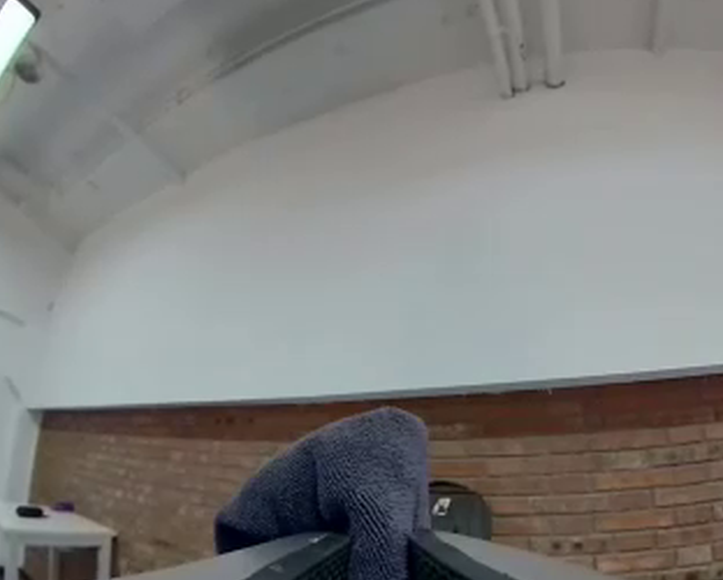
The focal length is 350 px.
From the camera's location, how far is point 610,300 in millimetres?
856

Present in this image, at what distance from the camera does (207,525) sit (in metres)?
1.172

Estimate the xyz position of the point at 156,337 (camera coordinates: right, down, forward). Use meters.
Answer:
(-1.054, 0.210, 1.658)

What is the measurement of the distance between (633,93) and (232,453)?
2211mm

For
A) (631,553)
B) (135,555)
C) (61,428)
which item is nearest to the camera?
(631,553)

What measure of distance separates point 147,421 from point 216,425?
22.51 inches

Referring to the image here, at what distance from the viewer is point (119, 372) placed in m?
1.701

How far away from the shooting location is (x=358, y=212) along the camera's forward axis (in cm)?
141.7

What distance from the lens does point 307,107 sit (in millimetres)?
1986

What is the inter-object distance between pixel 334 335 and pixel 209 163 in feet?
6.031

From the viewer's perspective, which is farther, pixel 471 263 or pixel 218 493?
pixel 218 493

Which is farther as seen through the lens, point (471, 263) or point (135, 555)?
point (135, 555)

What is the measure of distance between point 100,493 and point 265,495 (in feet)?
7.623

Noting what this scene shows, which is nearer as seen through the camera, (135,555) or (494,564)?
(494,564)

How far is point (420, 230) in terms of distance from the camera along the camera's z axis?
1235mm

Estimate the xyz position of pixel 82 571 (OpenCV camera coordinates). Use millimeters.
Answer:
(-1576, 1436, 1235)

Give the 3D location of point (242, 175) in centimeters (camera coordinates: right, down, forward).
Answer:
(-68.7, -68.0, 201.3)

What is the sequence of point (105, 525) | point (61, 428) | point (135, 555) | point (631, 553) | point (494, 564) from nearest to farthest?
point (494, 564), point (631, 553), point (135, 555), point (105, 525), point (61, 428)

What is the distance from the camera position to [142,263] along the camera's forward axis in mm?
2105

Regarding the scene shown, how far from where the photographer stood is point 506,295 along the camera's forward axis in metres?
0.991

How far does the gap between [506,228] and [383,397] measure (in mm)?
678

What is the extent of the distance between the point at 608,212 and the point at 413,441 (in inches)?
46.83

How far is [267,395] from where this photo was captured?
46.56 inches
